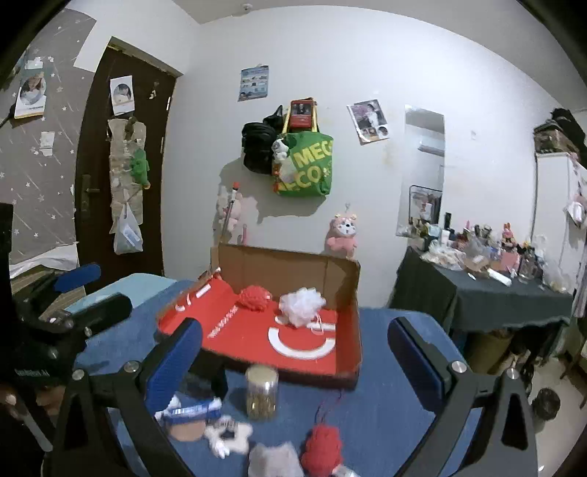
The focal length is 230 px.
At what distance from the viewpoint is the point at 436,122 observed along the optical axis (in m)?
1.058

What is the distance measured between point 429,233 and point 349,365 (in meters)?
1.119

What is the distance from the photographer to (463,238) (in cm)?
104.3

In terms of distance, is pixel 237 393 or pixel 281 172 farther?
pixel 281 172

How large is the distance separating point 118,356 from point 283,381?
0.304m

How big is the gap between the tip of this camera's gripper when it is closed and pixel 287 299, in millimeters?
363

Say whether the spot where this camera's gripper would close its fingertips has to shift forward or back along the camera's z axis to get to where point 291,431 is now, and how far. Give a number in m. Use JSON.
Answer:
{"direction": "forward", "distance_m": 0.096}

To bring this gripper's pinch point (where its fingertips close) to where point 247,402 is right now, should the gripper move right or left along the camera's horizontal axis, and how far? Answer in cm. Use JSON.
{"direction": "left", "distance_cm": 5.9}

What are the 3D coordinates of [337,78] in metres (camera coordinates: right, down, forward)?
(0.278, -1.139, 1.103)

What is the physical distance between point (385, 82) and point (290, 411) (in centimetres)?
166.6

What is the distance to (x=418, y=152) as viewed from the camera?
3.765 ft

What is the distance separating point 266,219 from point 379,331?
1.111 m

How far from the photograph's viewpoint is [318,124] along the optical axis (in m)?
1.216

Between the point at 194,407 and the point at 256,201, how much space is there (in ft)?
4.325

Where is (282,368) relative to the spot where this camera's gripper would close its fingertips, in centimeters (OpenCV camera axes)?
(-1.8, 12.6, 16.4)

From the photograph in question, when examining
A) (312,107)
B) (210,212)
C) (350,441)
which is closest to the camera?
(350,441)

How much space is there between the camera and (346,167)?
1.259 m

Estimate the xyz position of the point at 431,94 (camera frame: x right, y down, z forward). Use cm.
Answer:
(92.4, -107.8, 100.3)

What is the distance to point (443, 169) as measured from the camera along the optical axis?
1.140m

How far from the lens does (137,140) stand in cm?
109.7

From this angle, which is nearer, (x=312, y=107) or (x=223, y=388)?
(x=223, y=388)

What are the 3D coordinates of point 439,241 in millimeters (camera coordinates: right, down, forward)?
(842, -77, 1110)

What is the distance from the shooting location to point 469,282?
72.1cm

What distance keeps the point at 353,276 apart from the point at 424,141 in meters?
1.198

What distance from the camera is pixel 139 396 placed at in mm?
48

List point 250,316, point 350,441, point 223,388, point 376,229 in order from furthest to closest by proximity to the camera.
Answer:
1. point 376,229
2. point 250,316
3. point 223,388
4. point 350,441

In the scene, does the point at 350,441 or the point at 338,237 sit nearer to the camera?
the point at 350,441
